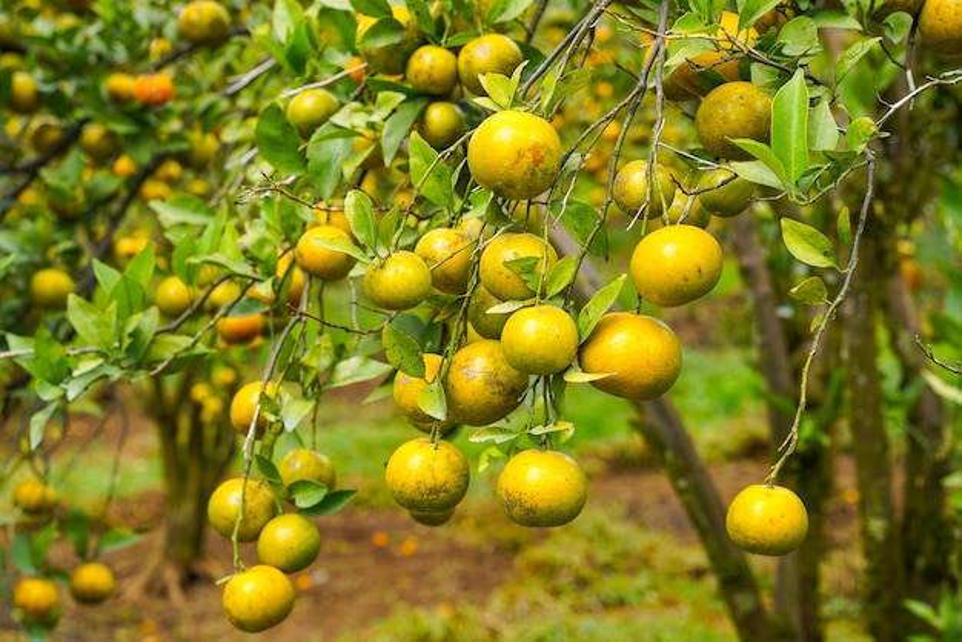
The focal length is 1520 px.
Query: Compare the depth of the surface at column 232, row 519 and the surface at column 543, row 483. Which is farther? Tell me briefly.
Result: That's the surface at column 232, row 519.
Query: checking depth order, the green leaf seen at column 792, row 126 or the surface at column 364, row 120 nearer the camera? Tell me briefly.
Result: The green leaf seen at column 792, row 126, I think.
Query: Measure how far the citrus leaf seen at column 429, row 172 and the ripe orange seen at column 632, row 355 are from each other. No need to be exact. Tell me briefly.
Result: 20 cm
